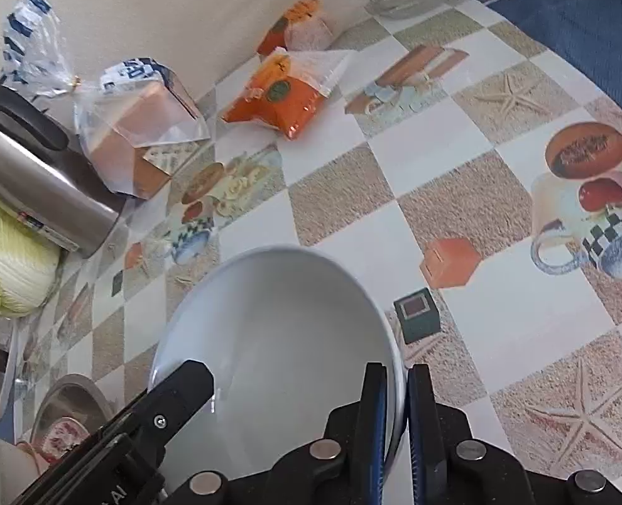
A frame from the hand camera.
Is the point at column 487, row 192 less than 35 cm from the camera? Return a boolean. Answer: true
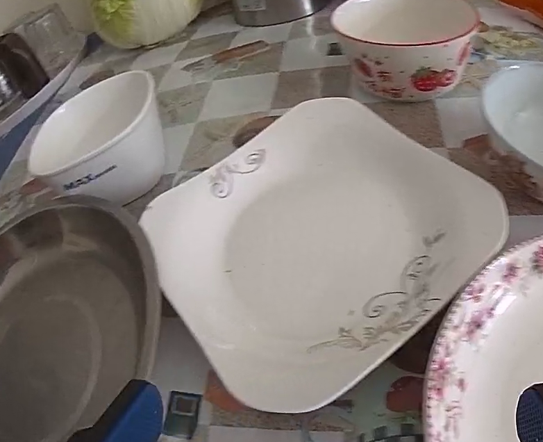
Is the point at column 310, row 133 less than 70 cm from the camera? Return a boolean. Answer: true
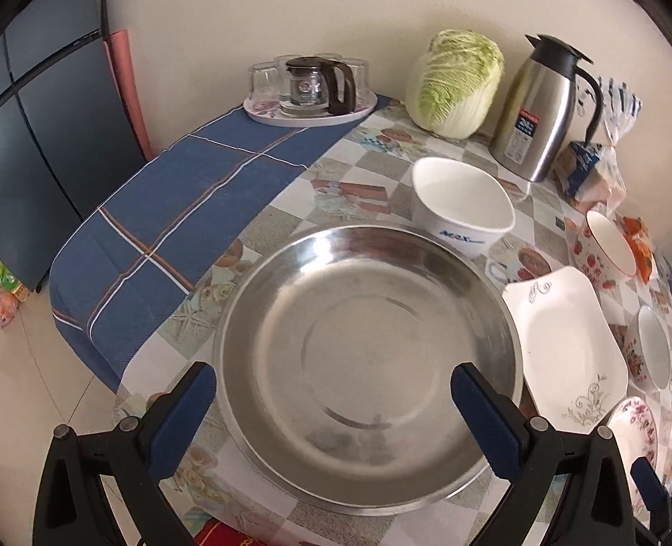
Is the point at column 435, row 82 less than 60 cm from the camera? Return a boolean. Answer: true
